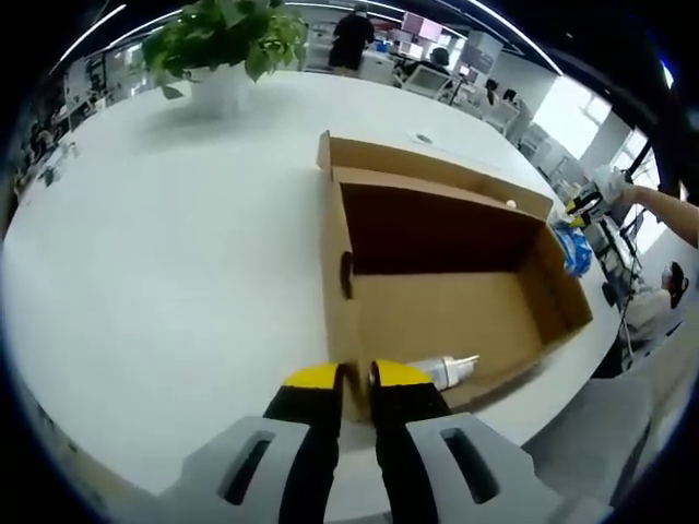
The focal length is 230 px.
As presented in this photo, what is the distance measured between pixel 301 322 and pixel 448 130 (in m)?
0.69

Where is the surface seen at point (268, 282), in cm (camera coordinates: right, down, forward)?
(-8.2, 2.0, 19.9)

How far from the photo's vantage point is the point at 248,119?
36.9 centimetres

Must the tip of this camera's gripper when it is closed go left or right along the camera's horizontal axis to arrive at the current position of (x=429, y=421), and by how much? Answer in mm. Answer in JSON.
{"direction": "right", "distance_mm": 25}

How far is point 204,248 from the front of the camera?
198mm

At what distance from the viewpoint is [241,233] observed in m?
0.22

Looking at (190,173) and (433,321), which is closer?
(433,321)

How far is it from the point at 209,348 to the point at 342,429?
0.12m

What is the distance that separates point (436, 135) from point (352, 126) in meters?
0.24

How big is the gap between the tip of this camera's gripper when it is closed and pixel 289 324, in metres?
0.08

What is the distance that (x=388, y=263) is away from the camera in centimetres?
23.6

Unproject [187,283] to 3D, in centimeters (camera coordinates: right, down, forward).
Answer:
(-16.2, 2.2, 17.4)

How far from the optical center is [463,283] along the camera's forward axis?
252mm

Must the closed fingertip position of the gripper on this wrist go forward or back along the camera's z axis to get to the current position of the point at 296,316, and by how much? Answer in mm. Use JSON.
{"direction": "forward", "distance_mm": 64}

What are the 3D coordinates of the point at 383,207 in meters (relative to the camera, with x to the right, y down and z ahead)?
(0.021, -0.043, 0.186)

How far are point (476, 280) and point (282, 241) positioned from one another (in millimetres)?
232

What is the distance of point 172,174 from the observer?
244 mm

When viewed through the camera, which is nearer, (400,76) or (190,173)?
(190,173)

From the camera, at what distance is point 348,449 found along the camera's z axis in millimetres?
134

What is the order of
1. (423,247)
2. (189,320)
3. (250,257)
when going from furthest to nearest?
1. (423,247)
2. (250,257)
3. (189,320)

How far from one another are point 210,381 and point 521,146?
518.0cm

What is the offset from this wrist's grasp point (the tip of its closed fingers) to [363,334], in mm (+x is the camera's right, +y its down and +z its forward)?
(7, 14, 66)

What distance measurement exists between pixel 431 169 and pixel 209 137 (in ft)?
1.30

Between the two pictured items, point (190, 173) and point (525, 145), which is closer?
point (190, 173)

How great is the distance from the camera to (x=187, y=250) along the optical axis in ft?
0.63

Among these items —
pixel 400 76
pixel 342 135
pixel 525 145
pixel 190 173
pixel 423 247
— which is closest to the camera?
pixel 423 247

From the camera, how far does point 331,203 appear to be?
165 mm
